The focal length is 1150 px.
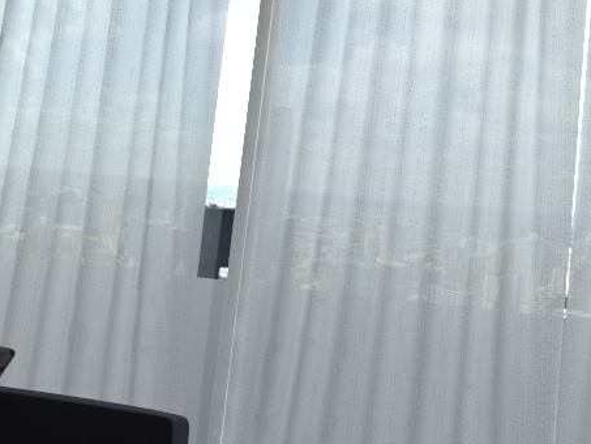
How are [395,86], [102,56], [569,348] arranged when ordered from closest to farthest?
1. [569,348]
2. [395,86]
3. [102,56]

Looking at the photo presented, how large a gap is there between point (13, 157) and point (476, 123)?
1784mm

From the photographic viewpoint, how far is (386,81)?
13.5ft

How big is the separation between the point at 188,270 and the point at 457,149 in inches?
42.0

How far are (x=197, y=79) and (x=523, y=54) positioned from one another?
1202 mm

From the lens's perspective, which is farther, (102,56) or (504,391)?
(102,56)

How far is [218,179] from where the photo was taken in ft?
14.4

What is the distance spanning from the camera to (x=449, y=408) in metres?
3.96

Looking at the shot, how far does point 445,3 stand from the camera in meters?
4.11

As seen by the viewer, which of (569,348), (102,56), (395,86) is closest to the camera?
(569,348)

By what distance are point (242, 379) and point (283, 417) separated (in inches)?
7.8

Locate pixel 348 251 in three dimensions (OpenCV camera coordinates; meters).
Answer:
(0.18, 0.10, 4.06)

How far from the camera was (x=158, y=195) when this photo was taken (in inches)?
169

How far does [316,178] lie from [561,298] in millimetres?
936

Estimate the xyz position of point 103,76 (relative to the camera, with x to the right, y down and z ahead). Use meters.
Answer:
(-0.74, -0.56, 4.39)

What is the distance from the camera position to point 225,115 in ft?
14.5

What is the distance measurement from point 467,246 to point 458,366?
41cm

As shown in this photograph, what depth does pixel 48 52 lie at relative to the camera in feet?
14.9

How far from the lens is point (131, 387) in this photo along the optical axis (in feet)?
13.8

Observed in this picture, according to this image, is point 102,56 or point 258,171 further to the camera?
point 102,56

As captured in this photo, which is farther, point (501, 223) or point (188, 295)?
point (188, 295)

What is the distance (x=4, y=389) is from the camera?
369 cm

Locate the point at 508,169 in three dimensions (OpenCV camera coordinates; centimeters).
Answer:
(71, -18, 396)
